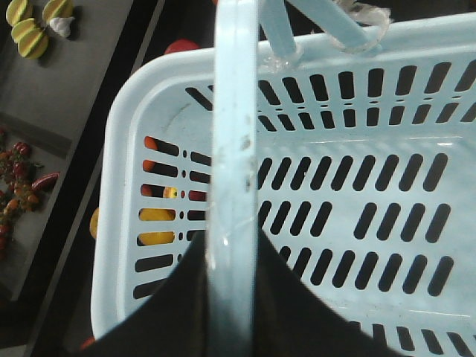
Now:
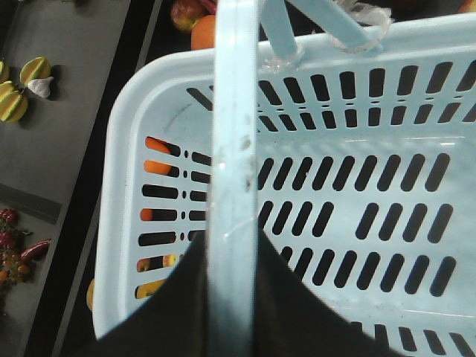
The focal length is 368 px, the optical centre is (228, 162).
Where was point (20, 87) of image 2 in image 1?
[42, 25]
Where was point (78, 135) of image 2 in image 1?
[93, 76]
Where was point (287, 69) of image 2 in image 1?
moved
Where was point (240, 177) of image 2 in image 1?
moved
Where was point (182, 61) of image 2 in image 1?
moved
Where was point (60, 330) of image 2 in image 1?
[62, 253]
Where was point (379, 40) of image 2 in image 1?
moved
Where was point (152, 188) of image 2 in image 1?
moved
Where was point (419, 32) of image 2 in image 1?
moved
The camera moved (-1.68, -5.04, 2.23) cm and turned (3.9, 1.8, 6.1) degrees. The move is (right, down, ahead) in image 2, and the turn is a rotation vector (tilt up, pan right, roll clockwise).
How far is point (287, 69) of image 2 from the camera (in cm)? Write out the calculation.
Same point in image 1: it moved, so can't triangulate
Estimated depth ~ 21.2 cm
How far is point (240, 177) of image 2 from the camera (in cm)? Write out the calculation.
Same point in image 1: it moved, so can't triangulate
Estimated depth ~ 9.5 cm
